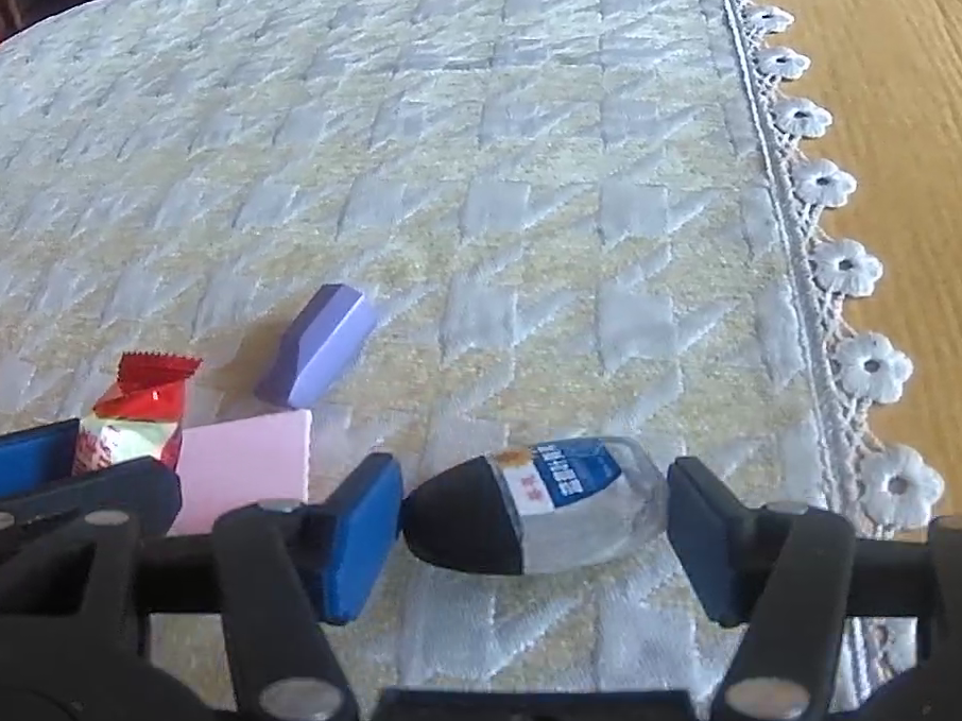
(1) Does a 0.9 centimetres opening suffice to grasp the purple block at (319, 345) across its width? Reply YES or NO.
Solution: NO
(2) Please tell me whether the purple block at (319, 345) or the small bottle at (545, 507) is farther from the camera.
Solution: It's the purple block.
